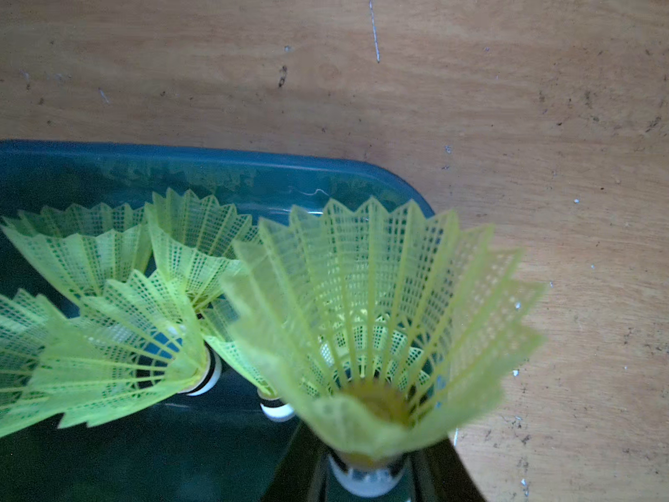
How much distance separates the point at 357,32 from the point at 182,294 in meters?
0.182

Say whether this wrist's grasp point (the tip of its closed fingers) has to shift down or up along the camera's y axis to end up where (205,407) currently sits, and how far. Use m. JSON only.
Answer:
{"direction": "down", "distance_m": 0.045}

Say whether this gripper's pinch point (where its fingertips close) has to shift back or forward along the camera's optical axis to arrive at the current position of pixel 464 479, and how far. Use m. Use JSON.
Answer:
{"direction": "back", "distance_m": 0.042}

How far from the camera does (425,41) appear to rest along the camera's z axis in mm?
179

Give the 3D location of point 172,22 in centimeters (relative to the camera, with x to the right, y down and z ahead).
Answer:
(-10.6, -14.0, 19.3)

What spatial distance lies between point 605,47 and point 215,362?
31.3 cm

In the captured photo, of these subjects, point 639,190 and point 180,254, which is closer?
point 180,254

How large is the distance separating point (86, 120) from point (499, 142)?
27.6cm

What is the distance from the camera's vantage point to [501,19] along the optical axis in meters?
0.174

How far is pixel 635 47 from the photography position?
0.168 metres

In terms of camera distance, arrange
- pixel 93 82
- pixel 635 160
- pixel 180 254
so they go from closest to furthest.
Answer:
1. pixel 180 254
2. pixel 635 160
3. pixel 93 82

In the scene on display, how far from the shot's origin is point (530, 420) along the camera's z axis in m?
0.182

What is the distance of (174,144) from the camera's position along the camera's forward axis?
0.646 ft

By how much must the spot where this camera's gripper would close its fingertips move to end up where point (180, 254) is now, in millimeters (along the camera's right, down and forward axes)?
(-81, -49, 44)

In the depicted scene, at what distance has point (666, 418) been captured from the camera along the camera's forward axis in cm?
17.4

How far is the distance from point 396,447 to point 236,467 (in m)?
0.143

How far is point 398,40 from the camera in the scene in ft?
0.592

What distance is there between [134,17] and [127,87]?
42 mm

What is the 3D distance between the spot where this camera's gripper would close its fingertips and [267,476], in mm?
99

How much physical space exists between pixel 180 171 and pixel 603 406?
293 millimetres

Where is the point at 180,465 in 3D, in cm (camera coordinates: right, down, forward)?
(-8.5, 11.2, 16.5)

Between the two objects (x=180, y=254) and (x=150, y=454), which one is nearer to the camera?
(x=180, y=254)

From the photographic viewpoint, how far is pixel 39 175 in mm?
153

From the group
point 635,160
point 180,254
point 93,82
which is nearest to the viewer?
point 180,254

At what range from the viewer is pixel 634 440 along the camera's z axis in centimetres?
17.6

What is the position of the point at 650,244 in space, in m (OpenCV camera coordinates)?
(0.212, -0.004, 0.171)
